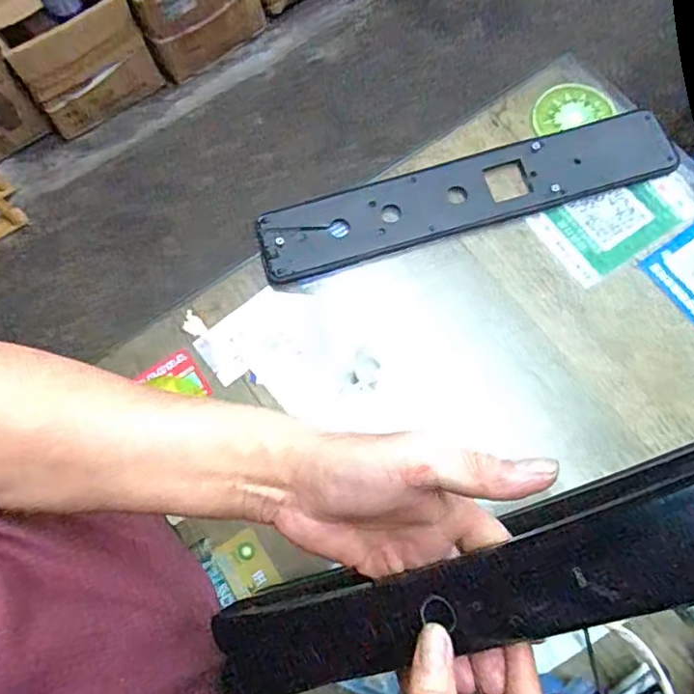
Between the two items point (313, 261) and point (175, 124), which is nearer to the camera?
point (313, 261)

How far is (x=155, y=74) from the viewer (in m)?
1.64

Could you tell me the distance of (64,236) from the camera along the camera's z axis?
157.8 centimetres

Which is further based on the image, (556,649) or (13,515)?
(556,649)

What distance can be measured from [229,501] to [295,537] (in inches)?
1.56

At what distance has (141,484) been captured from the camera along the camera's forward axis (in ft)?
0.94

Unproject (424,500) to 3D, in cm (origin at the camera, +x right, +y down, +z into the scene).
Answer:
(3.8, 7.6, 27.7)

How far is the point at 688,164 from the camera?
57.2 centimetres

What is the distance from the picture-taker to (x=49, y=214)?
1.57 metres

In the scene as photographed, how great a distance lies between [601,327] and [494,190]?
0.559ft

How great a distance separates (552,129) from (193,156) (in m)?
1.27

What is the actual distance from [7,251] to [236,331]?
1.32 metres

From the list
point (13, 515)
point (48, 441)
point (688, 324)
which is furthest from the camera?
point (688, 324)

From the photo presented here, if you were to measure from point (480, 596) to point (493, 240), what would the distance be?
1.159 feet

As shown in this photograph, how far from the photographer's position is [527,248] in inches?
21.44

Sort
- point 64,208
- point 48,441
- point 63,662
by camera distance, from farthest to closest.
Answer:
point 64,208 > point 48,441 > point 63,662

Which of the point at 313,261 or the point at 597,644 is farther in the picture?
the point at 313,261

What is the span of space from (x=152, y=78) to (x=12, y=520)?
5.369ft

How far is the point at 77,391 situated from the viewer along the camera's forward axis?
0.947 feet

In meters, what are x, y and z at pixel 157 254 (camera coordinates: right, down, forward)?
(-0.556, -0.273, 1.649)

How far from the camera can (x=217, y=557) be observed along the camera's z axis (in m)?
0.46

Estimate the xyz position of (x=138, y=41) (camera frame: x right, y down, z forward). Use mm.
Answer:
(-564, -828, 1517)

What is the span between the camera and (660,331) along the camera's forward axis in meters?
0.52
